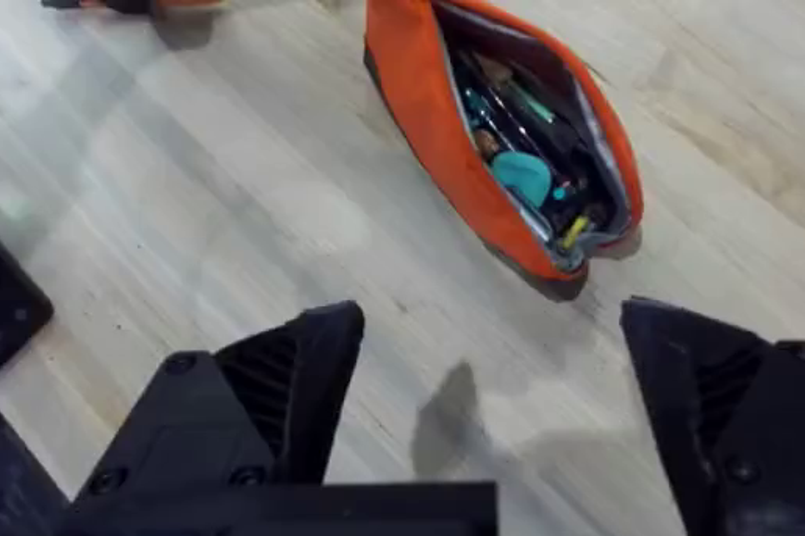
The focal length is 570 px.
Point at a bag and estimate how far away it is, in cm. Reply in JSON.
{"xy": [472, 71], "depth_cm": 36.4}
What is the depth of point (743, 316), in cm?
35.6
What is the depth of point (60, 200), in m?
0.417
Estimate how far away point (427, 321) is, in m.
0.374
